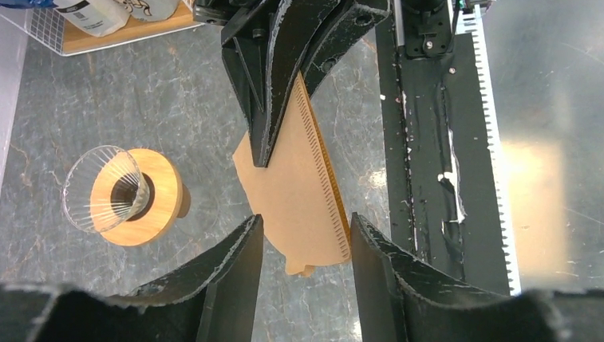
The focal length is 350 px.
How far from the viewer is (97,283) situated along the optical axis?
1.852 ft

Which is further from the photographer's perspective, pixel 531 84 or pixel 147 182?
pixel 531 84

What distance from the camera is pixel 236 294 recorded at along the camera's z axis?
0.092 m

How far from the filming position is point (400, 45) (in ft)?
1.796

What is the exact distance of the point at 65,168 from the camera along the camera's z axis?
631mm

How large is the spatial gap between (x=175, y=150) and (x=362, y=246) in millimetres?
536

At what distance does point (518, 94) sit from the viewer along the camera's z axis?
49.0cm

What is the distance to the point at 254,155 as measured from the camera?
221mm

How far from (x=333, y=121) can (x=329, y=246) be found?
15.80 inches

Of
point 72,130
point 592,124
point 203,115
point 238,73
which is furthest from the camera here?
point 72,130

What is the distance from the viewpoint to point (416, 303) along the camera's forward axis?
2.39 inches

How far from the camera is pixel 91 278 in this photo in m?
0.569

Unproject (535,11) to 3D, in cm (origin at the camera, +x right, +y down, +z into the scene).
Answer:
(35.3, -24.1, 51.2)

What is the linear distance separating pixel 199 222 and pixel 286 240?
388mm

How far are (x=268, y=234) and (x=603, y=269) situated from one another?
455 millimetres

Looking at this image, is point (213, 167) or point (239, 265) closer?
point (239, 265)

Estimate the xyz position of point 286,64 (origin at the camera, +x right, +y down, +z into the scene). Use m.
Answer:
(-0.007, -0.053, 0.174)

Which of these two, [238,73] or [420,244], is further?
[420,244]

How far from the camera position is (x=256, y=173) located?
0.236m

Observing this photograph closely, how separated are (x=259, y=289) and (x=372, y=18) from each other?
1.431ft

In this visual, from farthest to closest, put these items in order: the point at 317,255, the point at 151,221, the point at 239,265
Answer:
1. the point at 151,221
2. the point at 317,255
3. the point at 239,265

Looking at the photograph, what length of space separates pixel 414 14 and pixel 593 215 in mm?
382

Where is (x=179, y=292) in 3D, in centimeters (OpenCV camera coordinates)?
(-2.5, 2.5, 7.0)
